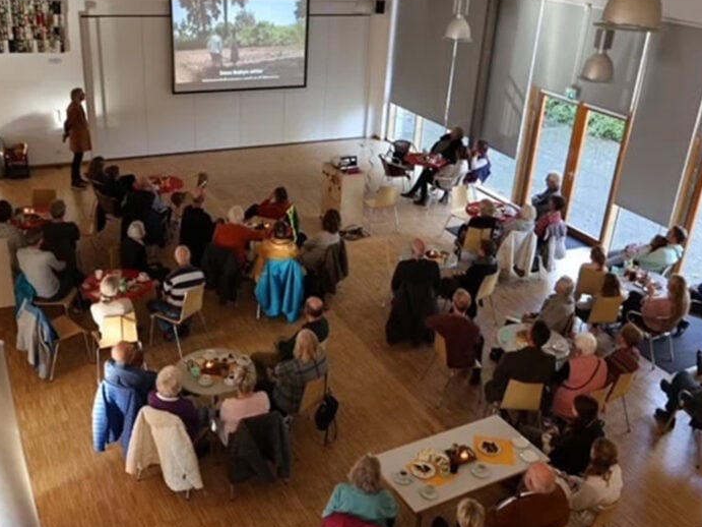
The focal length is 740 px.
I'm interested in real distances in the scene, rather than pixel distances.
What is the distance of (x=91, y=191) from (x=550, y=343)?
25.7ft

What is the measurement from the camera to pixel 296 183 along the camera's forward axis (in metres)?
12.6

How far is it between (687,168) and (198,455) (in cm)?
685

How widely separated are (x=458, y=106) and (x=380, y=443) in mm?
7777

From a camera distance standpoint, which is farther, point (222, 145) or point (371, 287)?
point (222, 145)

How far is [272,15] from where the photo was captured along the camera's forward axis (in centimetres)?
1342

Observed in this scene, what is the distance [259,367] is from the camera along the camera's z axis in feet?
21.4

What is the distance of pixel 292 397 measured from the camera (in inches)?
237

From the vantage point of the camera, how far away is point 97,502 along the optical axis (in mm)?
5786

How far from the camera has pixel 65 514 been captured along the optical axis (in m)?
5.66

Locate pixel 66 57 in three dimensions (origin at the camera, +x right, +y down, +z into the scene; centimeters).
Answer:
(-463, -335, 1203)

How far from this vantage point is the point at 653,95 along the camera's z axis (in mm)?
9599

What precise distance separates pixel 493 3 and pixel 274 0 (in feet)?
12.9

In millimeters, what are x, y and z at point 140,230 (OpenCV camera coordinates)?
(-2310, -363, 8137)

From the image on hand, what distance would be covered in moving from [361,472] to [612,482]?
1.72 meters

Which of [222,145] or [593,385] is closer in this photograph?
[593,385]

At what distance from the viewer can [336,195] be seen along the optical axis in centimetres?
1078

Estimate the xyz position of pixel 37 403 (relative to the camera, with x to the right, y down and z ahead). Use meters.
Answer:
(-2.90, 1.29, 6.83)

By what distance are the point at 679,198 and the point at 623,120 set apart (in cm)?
143

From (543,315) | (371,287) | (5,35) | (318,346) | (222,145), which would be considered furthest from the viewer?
(222,145)

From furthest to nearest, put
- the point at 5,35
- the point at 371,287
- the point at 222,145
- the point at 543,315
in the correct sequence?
the point at 222,145, the point at 5,35, the point at 371,287, the point at 543,315

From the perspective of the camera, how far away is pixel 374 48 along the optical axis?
14.7 meters
